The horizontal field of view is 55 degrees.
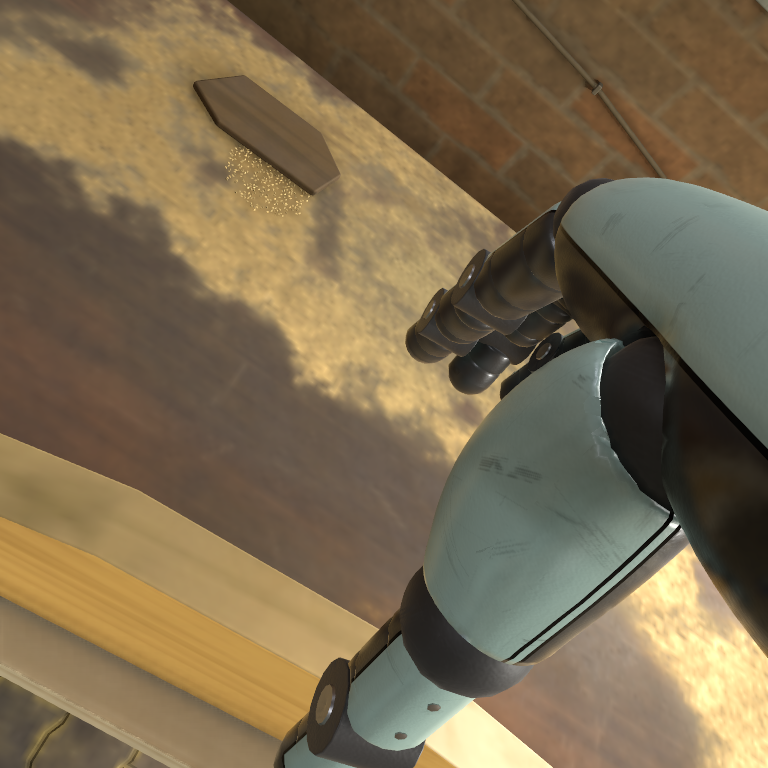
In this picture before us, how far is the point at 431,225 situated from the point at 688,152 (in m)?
0.808

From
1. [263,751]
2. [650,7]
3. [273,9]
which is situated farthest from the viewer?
[273,9]

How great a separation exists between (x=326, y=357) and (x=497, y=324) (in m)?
0.291

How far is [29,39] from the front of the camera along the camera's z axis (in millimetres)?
455

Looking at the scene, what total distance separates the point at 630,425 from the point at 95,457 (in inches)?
12.84

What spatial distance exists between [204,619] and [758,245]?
20.5cm

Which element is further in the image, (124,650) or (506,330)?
(124,650)

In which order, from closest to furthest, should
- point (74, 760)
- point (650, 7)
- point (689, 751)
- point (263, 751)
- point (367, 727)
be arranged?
1. point (367, 727)
2. point (263, 751)
3. point (689, 751)
4. point (74, 760)
5. point (650, 7)

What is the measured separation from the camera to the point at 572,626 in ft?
0.325

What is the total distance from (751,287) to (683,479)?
0.022m

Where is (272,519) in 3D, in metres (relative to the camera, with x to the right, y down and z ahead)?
(-0.060, 0.073, 0.395)

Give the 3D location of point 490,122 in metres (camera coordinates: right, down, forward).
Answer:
(0.184, -0.452, 1.272)

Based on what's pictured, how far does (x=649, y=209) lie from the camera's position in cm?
10.6

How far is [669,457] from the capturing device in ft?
0.258

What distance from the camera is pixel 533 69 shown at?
118.3 centimetres

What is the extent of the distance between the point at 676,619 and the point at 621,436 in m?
0.496

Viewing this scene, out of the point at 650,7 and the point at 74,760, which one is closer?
the point at 74,760

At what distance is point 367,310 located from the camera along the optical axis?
0.499m

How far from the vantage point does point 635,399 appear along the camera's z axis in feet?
0.279

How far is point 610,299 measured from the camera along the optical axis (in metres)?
0.101

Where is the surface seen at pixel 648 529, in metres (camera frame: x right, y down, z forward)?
(0.031, 0.017, 0.087)

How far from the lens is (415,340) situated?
0.213 metres

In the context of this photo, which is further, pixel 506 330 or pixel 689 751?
pixel 689 751
